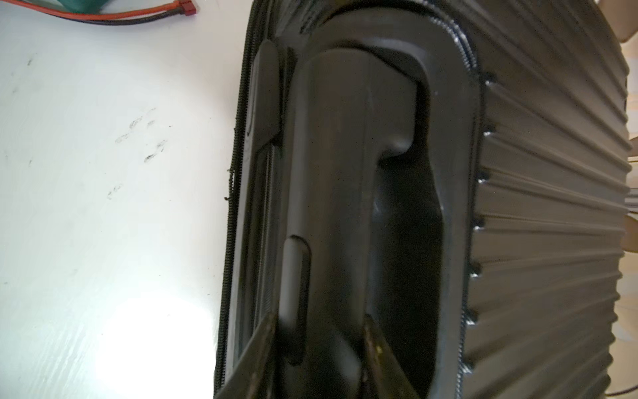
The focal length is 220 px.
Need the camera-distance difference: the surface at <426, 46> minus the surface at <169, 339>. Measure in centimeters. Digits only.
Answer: -13.5
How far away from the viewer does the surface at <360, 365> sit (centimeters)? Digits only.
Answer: 7.9
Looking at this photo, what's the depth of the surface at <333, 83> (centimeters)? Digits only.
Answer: 8.2
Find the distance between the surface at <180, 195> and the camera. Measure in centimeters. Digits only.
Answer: 22.4
